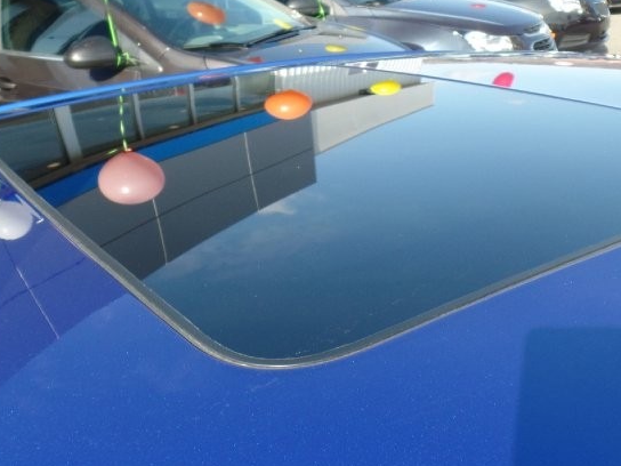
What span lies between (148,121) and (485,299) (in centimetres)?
111

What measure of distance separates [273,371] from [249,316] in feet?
0.43

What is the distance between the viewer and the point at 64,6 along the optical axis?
417 cm

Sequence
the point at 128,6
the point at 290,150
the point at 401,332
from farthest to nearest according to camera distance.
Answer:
1. the point at 128,6
2. the point at 290,150
3. the point at 401,332

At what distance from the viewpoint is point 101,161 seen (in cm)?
159

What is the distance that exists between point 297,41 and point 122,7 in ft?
3.33

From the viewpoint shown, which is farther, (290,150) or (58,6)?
(58,6)

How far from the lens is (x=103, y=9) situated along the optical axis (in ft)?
13.3

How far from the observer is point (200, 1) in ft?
14.8

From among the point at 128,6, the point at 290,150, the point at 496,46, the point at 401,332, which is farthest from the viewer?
the point at 496,46

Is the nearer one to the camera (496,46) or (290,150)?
(290,150)

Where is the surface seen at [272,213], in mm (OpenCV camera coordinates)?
(-65, -34, 1317)

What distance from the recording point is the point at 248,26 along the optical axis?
4.56m

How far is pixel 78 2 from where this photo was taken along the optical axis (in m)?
4.15

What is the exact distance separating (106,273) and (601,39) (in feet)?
26.9

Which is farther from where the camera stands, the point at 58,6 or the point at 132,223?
the point at 58,6

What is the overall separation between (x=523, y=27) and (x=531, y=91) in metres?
4.39

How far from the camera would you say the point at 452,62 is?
2323 millimetres

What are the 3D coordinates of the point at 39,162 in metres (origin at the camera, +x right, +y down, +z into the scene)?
(-0.56, -0.15, 1.60)

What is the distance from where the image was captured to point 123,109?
79.1 inches

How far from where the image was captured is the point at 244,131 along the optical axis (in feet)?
5.48

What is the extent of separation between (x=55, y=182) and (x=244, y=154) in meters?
0.37

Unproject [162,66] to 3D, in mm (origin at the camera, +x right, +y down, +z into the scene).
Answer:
(-757, -850, 3948)
